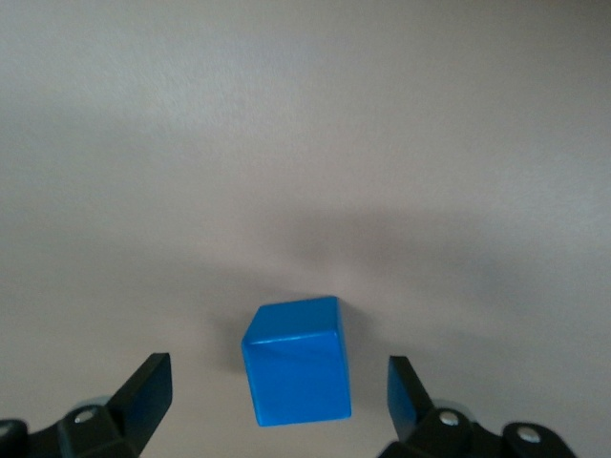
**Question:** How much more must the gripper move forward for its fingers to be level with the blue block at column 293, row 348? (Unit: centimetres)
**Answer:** About 1.6 centimetres.

